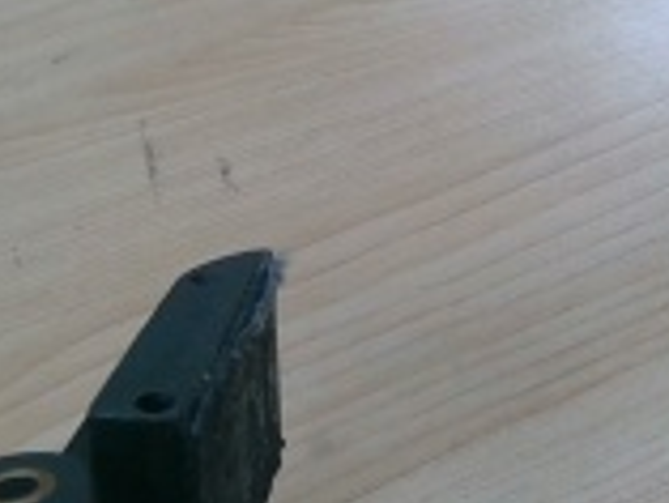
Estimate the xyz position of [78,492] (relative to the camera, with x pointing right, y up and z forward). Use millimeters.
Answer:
(-19, -18, 69)

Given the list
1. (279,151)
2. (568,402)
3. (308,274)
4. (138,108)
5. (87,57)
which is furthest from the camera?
(87,57)

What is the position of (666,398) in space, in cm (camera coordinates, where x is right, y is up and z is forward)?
(7.2, -3.2, 19.4)

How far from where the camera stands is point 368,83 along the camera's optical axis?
11.46 inches

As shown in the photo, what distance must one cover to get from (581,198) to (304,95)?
9.8cm

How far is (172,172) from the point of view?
281 millimetres

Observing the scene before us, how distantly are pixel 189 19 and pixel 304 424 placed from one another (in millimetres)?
183

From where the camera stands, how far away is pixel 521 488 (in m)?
0.19

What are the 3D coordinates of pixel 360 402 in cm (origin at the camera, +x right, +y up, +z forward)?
(0.6, -3.4, 21.0)

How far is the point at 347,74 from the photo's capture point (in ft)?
0.97

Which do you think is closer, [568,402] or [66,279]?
[568,402]

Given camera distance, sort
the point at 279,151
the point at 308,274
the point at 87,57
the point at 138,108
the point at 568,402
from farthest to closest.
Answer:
1. the point at 87,57
2. the point at 138,108
3. the point at 279,151
4. the point at 308,274
5. the point at 568,402

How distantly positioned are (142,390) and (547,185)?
7.29 inches

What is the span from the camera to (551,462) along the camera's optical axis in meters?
0.19

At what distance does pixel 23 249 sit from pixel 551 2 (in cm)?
18.2

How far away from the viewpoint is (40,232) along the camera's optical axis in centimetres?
27.5

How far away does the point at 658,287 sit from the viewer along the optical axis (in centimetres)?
21.4

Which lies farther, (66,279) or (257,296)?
(66,279)

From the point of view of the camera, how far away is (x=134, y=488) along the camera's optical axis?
2.91 inches

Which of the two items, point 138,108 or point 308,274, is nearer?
point 308,274

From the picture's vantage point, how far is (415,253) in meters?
0.24

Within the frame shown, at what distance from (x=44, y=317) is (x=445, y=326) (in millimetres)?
108

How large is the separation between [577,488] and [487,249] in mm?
70
